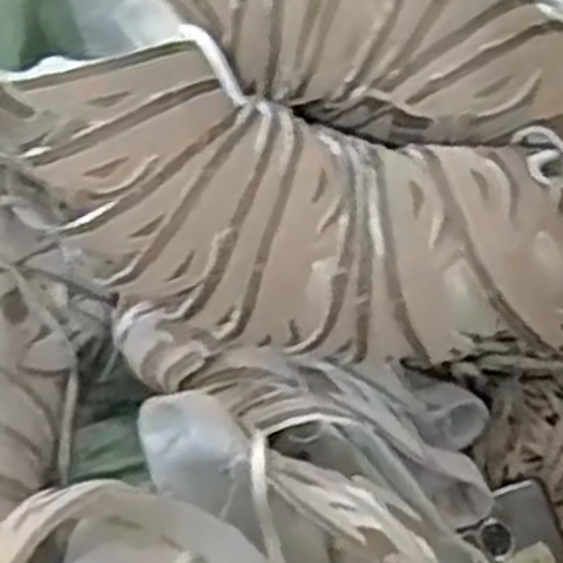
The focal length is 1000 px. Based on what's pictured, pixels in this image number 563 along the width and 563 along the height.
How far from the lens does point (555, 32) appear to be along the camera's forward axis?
2.246 feet

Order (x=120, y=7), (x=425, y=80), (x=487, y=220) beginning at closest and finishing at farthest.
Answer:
(x=487, y=220) < (x=425, y=80) < (x=120, y=7)

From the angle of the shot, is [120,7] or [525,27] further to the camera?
[120,7]

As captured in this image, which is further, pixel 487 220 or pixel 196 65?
pixel 196 65

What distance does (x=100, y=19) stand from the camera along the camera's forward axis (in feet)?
2.857

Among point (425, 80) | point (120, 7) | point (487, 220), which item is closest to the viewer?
point (487, 220)

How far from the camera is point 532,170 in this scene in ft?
2.055

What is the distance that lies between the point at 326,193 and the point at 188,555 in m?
0.285

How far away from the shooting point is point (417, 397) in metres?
0.816

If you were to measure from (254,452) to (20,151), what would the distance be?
0.263 meters

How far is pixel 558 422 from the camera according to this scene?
82.7cm

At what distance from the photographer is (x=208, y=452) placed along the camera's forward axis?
71.8 cm

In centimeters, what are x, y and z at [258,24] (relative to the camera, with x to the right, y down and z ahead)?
(-1.7, -19.0, 72.6)

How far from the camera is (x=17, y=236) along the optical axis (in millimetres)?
798

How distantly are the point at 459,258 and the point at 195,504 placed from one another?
264mm

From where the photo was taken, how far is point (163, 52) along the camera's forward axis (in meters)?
0.696

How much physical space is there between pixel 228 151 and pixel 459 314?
0.619 ft

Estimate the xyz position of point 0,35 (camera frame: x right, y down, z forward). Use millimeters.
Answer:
(-230, -202, 812)

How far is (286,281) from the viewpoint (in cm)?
67.8

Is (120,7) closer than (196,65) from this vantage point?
No

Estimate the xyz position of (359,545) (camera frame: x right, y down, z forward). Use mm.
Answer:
(51, 170, 666)

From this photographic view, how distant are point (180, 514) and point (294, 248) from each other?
8.14 inches

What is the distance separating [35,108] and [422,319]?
0.298 meters
